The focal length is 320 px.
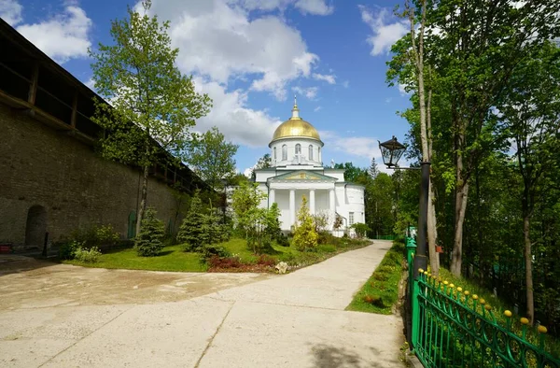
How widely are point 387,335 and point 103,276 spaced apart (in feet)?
27.3

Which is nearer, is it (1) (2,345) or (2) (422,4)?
(1) (2,345)

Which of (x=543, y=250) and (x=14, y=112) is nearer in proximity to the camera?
(x=14, y=112)

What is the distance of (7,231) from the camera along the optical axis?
12445 mm

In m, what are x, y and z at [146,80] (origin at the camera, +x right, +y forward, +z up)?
(-7.29, 17.39, 5.61)

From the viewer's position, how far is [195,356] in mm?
4074

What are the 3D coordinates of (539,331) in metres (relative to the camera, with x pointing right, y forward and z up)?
(1.56, 1.92, -0.88)

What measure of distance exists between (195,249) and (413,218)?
12925 millimetres

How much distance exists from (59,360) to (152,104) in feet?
51.2

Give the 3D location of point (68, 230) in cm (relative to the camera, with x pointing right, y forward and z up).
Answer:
(-1048, 1584, -229)

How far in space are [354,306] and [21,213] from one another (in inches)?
537

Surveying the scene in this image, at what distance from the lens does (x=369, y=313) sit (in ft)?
21.3

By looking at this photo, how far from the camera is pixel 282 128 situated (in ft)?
152

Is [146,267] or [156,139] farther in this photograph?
[156,139]

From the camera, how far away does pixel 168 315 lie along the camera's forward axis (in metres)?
5.73

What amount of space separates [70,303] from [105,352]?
9.71 ft

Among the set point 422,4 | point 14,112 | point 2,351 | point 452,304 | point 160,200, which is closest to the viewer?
point 452,304

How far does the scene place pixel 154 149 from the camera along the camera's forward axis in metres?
17.3

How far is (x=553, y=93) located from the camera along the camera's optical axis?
1276 centimetres

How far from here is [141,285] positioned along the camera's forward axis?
8.31 m

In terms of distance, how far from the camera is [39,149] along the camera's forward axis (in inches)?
548

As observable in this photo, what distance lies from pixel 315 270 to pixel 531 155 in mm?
10693

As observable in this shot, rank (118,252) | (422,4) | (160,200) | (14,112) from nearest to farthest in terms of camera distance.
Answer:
(422,4), (14,112), (118,252), (160,200)
